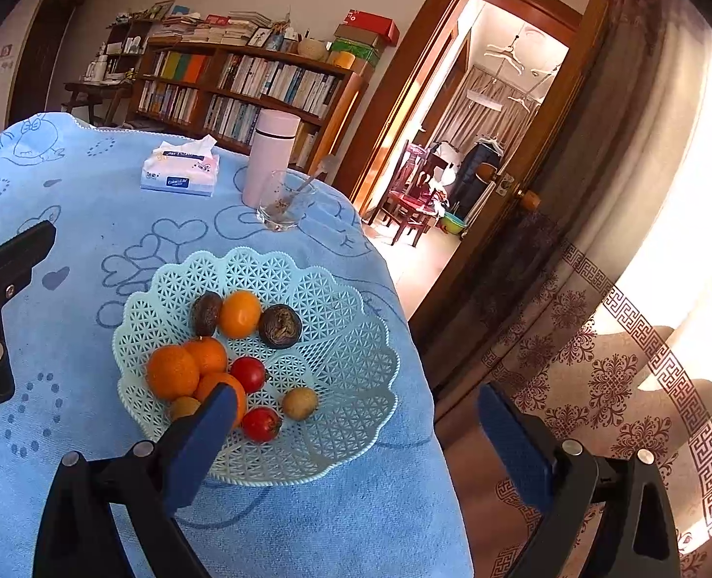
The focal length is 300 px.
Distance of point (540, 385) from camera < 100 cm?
Yes

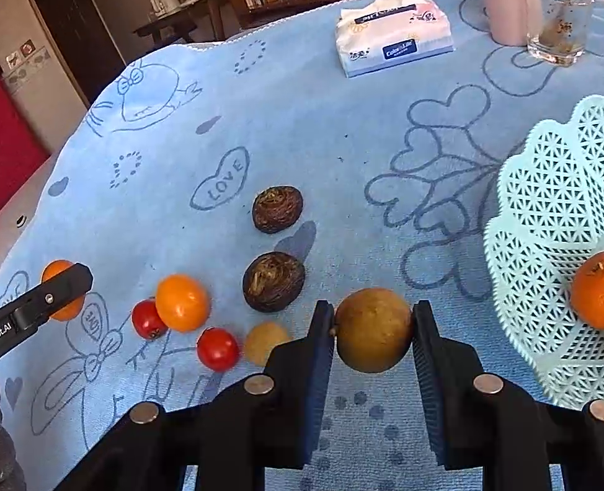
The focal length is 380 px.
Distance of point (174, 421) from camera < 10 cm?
Yes

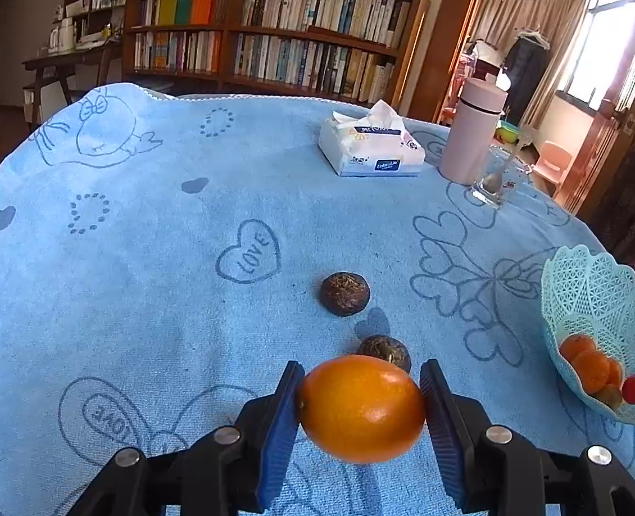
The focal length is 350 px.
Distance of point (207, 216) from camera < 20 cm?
No

